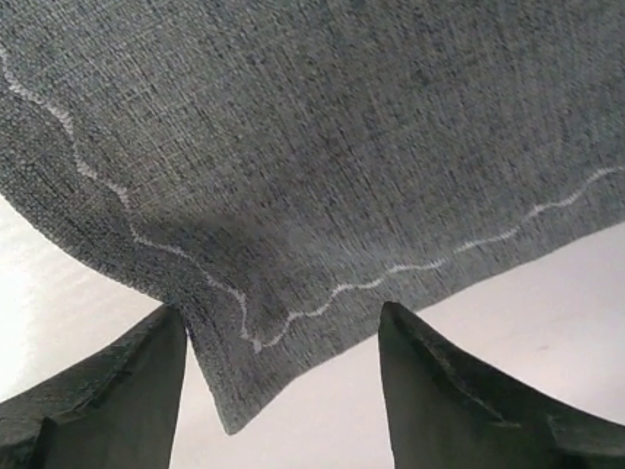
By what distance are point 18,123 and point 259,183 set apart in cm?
6.0

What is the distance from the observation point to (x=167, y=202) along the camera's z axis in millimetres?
151

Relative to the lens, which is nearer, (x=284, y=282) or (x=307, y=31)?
(x=307, y=31)

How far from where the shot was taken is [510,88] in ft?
0.490

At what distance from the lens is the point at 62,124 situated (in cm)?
13.4

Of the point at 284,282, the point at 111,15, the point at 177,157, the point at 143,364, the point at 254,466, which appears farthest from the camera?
the point at 254,466

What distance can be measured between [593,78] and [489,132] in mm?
29

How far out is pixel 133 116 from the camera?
0.447ft

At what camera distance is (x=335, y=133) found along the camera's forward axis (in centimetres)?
14.8

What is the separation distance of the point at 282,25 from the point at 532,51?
6.3cm

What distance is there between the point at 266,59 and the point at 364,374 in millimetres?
127

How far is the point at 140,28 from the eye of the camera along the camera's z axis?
12.4 centimetres

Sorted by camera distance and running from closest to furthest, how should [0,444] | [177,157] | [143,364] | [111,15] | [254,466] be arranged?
[0,444]
[143,364]
[111,15]
[177,157]
[254,466]

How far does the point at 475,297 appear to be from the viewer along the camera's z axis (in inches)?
7.76

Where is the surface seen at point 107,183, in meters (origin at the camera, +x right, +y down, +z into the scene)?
(-0.052, -0.013, 0.144)

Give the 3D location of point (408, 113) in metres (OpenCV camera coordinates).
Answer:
(0.024, -0.031, 0.149)

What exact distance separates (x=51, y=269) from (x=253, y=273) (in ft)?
0.190

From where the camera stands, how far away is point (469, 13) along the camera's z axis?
13.6 cm

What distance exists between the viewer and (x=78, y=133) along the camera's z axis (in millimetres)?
136

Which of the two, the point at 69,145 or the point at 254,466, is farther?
the point at 254,466

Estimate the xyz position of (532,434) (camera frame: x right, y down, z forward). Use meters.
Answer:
(0.026, 0.023, 0.067)

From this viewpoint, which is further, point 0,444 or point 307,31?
point 307,31
